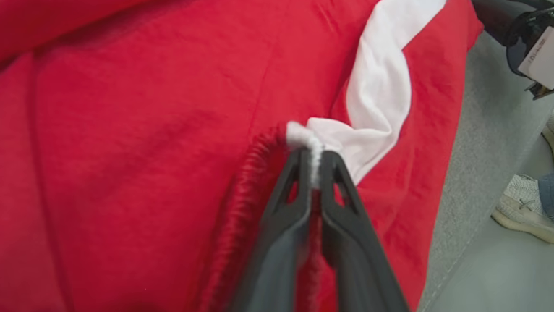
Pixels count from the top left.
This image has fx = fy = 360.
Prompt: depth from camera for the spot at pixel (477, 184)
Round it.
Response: 23 centimetres

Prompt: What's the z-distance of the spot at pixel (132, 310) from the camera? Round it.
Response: 10 centimetres

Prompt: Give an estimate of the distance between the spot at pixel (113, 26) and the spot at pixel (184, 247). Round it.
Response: 7 centimetres

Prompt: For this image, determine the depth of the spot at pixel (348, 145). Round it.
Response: 12 centimetres

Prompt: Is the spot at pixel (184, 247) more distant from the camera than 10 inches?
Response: No

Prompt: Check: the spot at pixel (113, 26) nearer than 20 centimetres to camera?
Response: Yes

